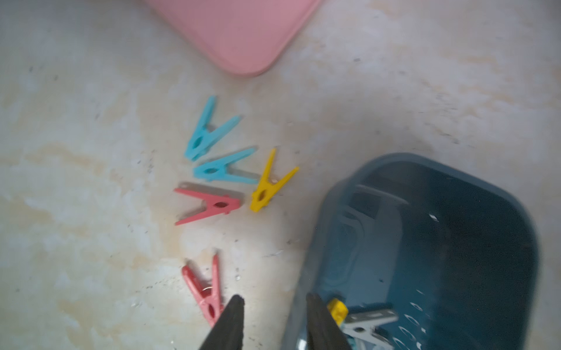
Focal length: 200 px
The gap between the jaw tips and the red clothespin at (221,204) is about 97 millimetres.
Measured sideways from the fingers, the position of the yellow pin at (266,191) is 11 millimetres left.
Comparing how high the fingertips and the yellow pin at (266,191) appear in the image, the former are lower.
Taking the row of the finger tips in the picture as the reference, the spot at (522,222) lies above it.
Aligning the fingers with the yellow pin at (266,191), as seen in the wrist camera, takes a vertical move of 3 millimetres up.
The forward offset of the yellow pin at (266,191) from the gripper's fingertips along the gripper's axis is 89 millimetres.
